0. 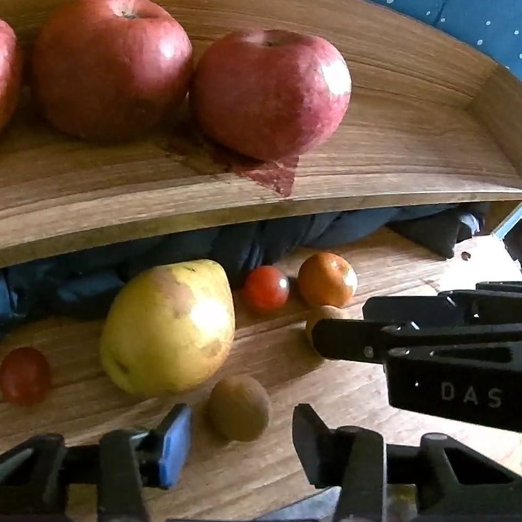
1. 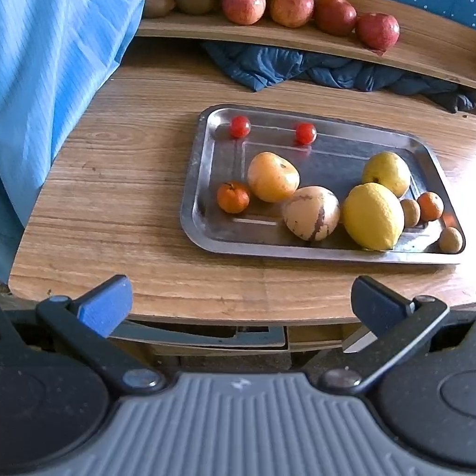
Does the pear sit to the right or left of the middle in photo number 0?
left
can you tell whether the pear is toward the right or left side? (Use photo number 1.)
right
